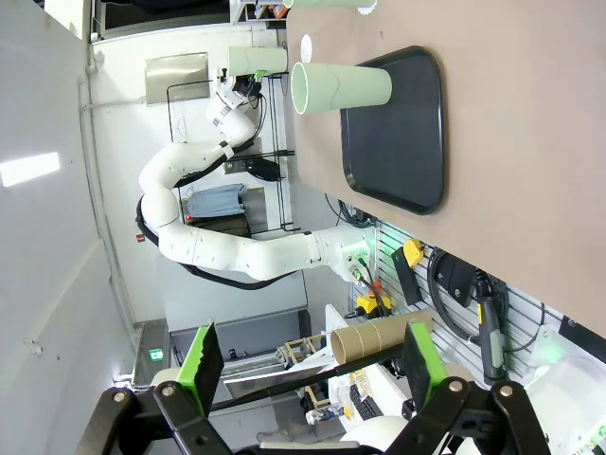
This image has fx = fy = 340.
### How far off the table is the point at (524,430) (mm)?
About 263 millimeters

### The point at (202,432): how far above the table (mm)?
About 347 millimeters

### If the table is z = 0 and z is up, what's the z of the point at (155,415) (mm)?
About 364 millimeters

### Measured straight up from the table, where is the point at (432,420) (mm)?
About 286 millimeters

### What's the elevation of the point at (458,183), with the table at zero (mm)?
About 0 millimeters

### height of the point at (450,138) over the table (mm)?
About 0 millimeters

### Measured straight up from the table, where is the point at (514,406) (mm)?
About 259 millimeters

